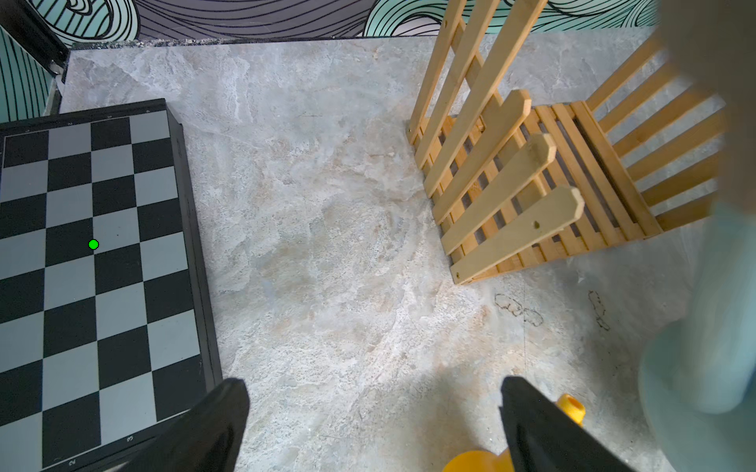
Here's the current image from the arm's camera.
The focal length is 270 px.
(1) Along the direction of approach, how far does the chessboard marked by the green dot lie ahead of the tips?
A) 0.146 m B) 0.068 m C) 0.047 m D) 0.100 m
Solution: A
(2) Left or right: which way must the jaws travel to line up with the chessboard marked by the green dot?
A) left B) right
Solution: A
